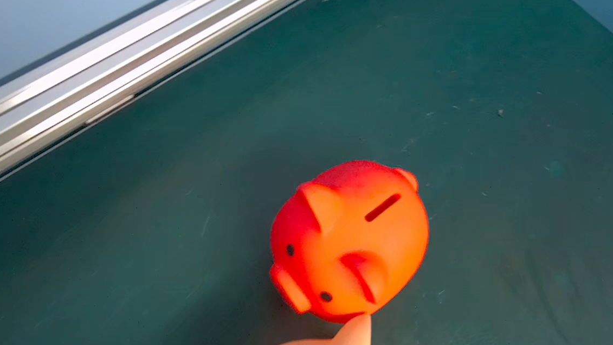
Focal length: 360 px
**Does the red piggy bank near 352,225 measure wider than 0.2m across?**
no

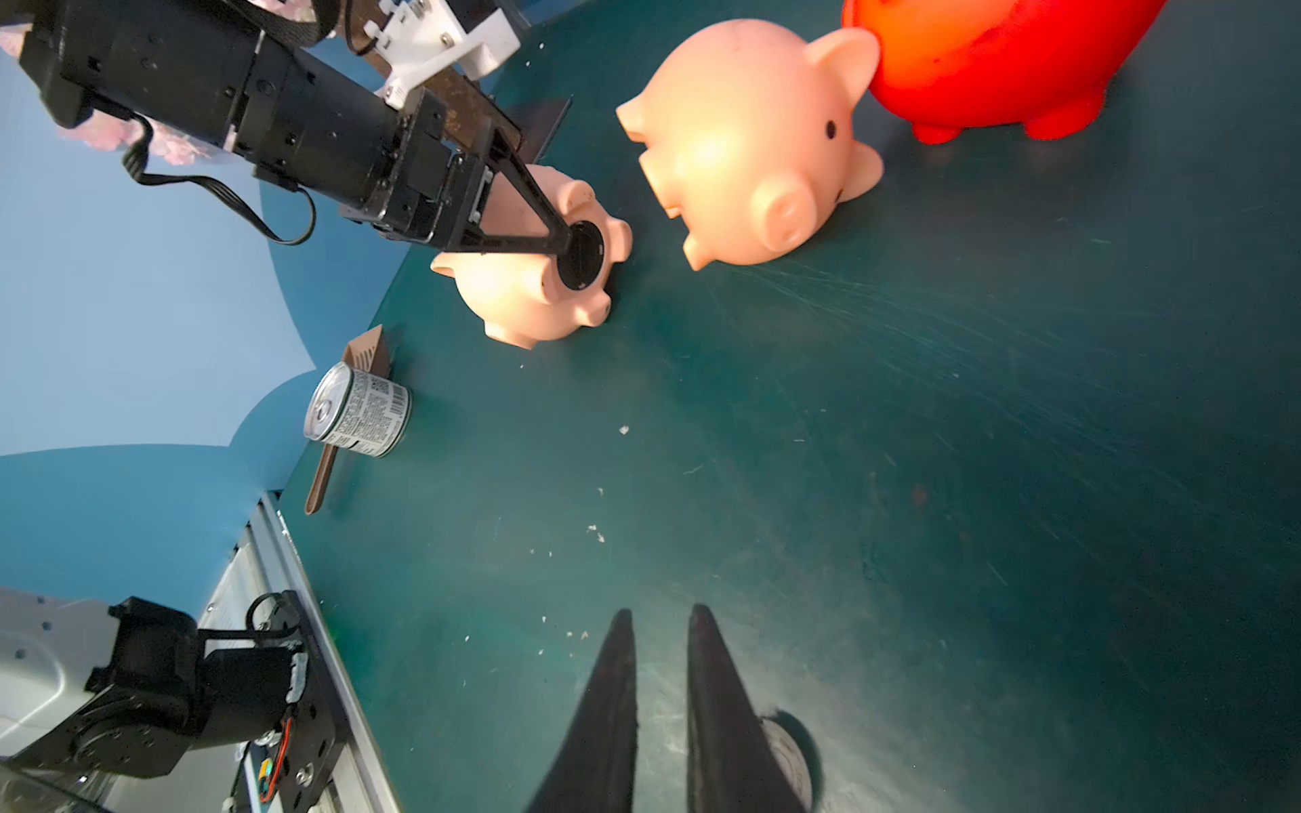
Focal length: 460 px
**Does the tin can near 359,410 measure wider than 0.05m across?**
yes

